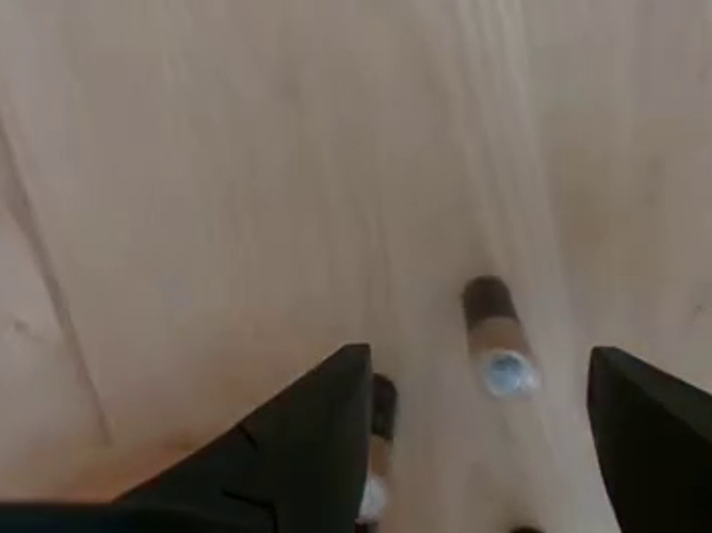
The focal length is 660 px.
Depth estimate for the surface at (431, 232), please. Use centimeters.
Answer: about 16.9 centimetres
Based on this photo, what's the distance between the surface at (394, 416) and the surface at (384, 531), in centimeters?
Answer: about 3.9 centimetres
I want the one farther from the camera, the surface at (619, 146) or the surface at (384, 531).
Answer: the surface at (384, 531)
